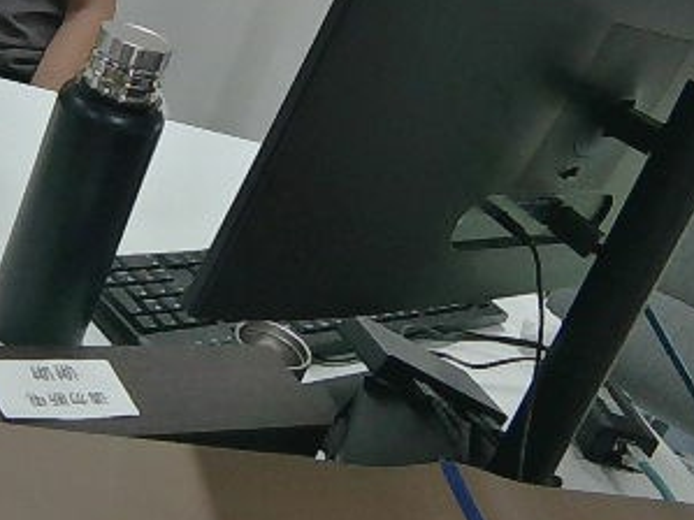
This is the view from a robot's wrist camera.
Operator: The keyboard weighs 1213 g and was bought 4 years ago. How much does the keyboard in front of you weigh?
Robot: The keyboard weighs 1213 g.
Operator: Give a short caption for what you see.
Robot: Cluttered desk seen from behind a monitor
Operator: Estimate the true distance between the dark monitor at (x=509, y=66) and the black bottle at (x=73, y=191). (in inches) Reply in plain English.
Robot: About 11.0 inches apart.
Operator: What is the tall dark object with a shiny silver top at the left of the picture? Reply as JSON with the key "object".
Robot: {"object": "bottle"}
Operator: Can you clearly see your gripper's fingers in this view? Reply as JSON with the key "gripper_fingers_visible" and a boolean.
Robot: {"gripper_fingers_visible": false}
